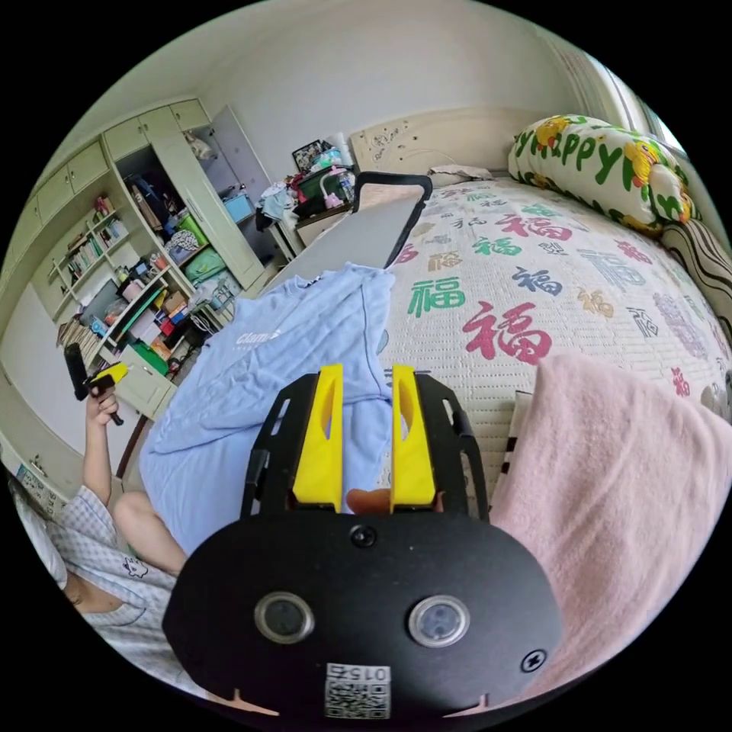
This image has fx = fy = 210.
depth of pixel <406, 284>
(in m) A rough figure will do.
0.44 meters, roughly.
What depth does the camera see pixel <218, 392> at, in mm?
Close to 401 millimeters.
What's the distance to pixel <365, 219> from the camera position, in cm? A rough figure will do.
The camera is 99 centimeters from pixel <365, 219>.
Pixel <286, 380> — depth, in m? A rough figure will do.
Close to 0.34 meters.
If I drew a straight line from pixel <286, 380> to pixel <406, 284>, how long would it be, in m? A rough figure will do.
Around 0.32 meters, point to point.
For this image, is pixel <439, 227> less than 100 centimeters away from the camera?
yes
